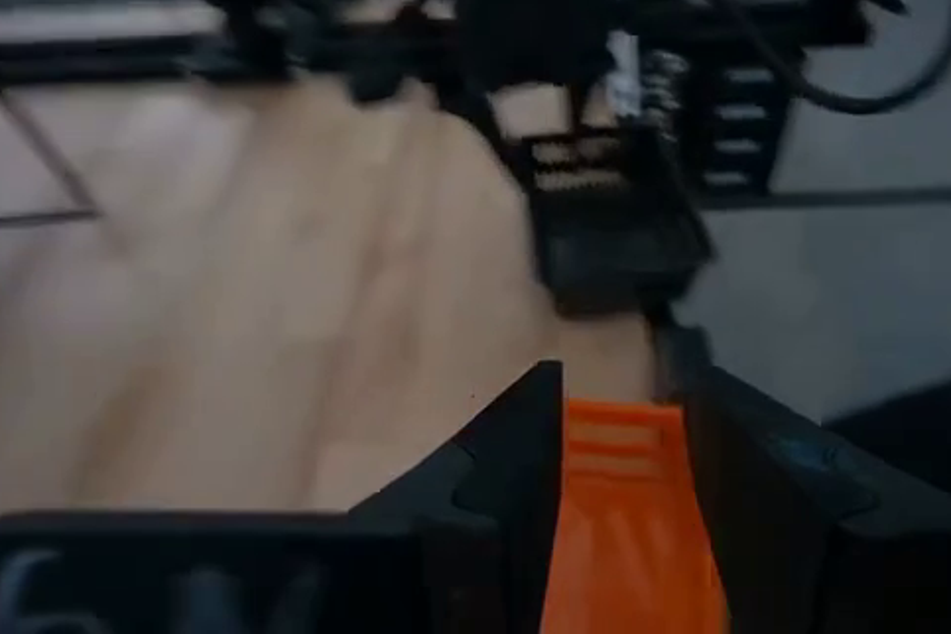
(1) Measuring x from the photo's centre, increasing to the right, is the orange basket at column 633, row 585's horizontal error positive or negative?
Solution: positive
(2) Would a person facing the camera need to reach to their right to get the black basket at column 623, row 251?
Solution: no
